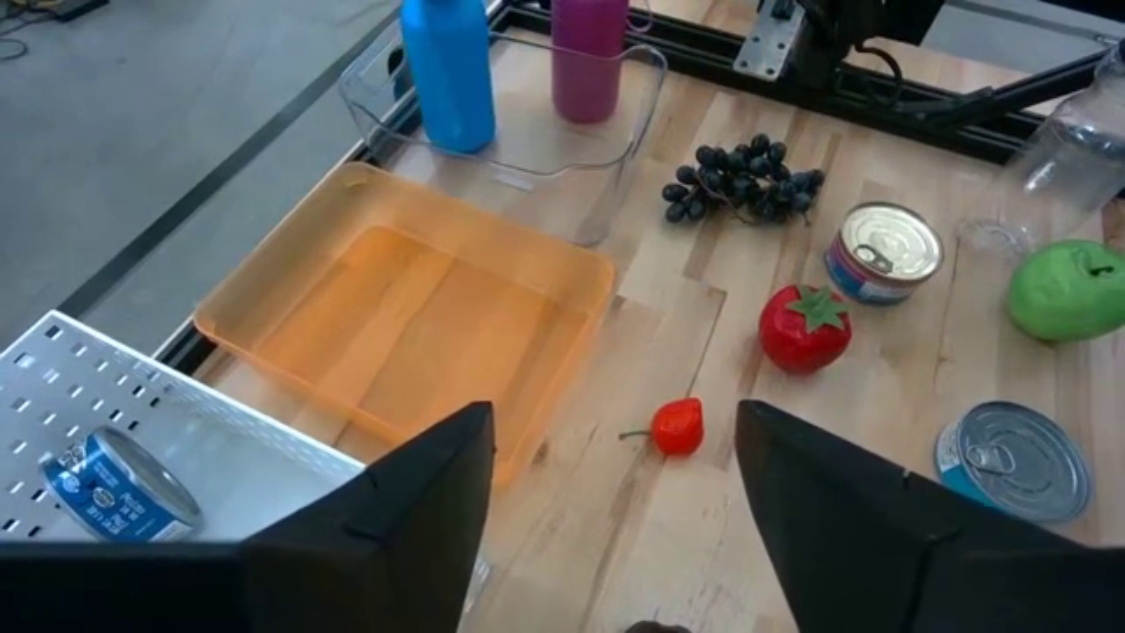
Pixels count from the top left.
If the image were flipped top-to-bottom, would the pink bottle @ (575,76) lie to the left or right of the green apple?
Left
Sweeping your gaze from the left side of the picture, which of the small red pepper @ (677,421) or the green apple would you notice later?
The green apple
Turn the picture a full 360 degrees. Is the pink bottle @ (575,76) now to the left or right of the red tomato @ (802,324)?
Left
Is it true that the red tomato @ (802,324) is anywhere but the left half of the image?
Yes
